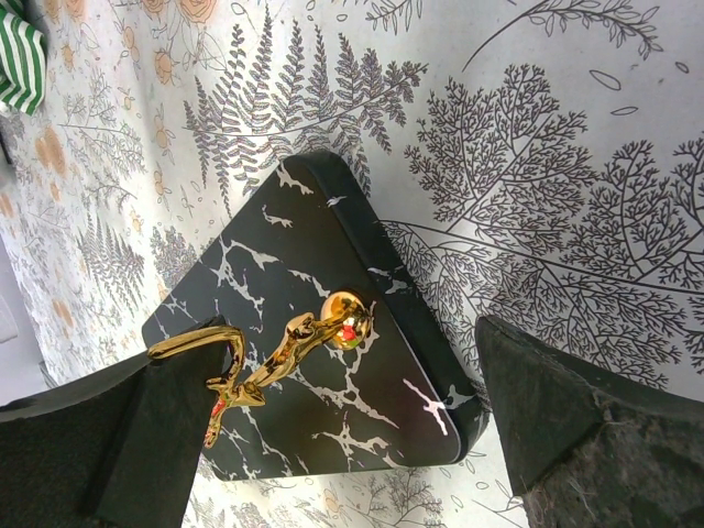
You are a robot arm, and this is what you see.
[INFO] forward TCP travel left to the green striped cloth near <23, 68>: 10.7 inches
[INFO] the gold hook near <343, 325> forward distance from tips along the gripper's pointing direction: 0.4 inches
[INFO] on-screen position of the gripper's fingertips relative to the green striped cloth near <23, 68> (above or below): Below
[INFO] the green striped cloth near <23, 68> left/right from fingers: Left: 10.9 inches
